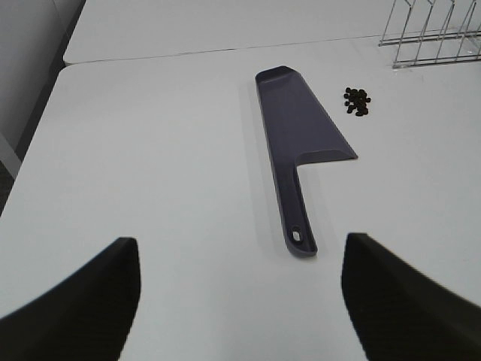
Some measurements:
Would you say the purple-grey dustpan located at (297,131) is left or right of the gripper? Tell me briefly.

Right, judging by the image.

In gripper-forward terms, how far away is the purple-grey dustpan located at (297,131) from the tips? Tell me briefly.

About 0.397 m, forward only.

